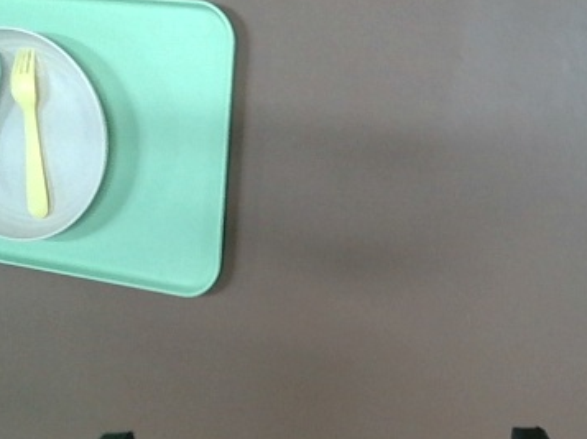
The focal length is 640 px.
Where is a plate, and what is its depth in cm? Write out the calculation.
Pixel: (73, 130)
Edge pixels: (13, 28), (13, 239)
Span in pixels = 239 - 28 = 211 px
Physical span ≈ 19.6 cm
Depth = focal length × physical span / span in pixels = 640 × 19.6 / 211 = 59.5 cm
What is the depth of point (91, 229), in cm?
60.7
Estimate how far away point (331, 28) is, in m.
0.529
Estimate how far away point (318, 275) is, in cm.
56.9
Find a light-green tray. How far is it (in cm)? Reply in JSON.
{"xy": [157, 56], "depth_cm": 56.4}
